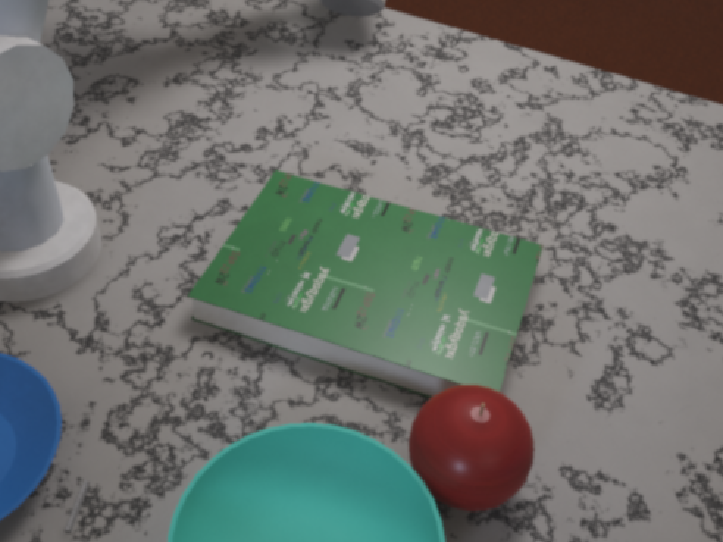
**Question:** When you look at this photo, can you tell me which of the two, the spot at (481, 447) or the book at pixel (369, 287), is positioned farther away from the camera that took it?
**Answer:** The book at pixel (369, 287).

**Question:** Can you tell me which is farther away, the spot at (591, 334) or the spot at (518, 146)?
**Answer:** The spot at (518, 146).

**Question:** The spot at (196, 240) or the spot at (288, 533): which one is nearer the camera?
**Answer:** The spot at (288, 533).

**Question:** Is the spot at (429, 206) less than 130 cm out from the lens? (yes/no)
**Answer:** Yes.

